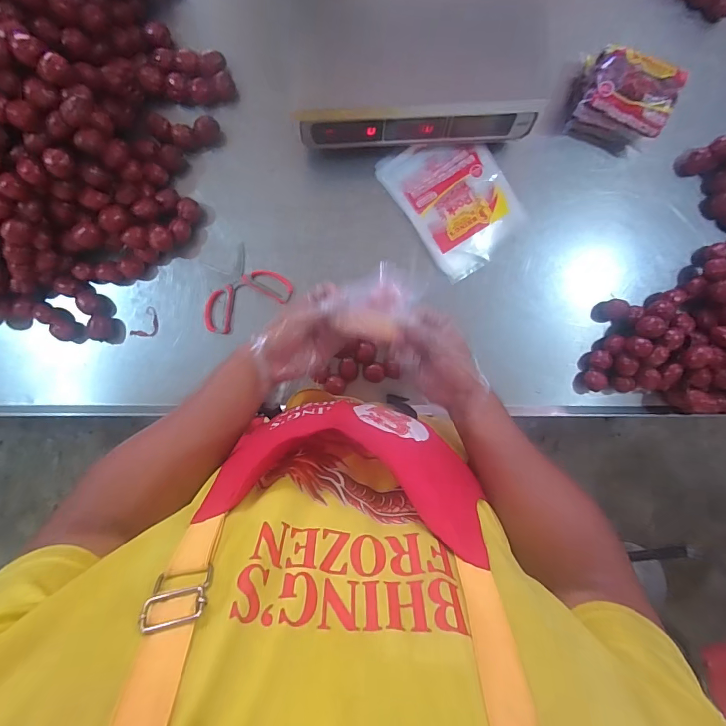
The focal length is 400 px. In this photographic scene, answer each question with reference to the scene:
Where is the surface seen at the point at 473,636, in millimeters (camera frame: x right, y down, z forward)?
(60, 150, 218)

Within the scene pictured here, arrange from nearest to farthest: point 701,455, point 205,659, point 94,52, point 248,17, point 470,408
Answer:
1. point 205,659
2. point 470,408
3. point 94,52
4. point 248,17
5. point 701,455

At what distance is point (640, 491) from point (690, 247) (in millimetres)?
937

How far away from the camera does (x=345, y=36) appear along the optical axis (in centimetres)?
61.4

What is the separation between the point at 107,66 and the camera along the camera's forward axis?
563 millimetres

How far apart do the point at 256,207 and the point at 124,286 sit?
0.25 meters

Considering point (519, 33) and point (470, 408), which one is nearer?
point (470, 408)

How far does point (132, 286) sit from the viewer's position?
0.64 m

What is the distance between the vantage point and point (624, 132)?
604mm

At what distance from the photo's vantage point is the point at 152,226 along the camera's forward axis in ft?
1.93

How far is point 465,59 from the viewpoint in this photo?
619mm

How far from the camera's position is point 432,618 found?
0.23 metres

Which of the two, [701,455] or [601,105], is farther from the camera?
[701,455]

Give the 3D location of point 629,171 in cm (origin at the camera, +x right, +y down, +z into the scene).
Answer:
(44.0, -31.6, 65.6)

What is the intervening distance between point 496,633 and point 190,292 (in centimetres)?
60.9

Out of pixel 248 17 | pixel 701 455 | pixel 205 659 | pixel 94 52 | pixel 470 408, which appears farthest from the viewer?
pixel 701 455

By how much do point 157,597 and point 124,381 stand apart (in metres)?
0.53

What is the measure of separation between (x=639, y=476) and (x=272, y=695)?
4.749 ft

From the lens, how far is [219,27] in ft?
2.08

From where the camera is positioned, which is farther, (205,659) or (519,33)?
(519,33)

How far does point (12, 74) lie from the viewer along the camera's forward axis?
49.6cm

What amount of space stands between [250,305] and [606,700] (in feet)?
1.94

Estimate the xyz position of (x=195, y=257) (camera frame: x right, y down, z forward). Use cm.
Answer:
(-26.8, -16.8, 63.4)
